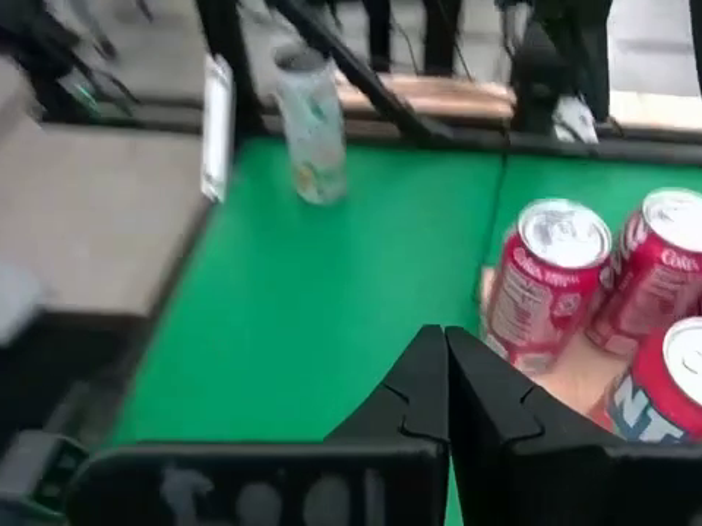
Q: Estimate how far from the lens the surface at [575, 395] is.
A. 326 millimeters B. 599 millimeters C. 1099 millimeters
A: A.
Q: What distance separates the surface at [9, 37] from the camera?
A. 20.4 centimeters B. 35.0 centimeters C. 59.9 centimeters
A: C.
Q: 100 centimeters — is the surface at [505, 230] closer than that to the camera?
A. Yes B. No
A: A.
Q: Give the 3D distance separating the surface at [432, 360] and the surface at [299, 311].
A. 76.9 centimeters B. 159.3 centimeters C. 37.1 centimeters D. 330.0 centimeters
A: C.
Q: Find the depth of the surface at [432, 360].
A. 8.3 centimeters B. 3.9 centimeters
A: A.
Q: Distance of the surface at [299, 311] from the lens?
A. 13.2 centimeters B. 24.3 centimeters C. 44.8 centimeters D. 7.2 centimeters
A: C.
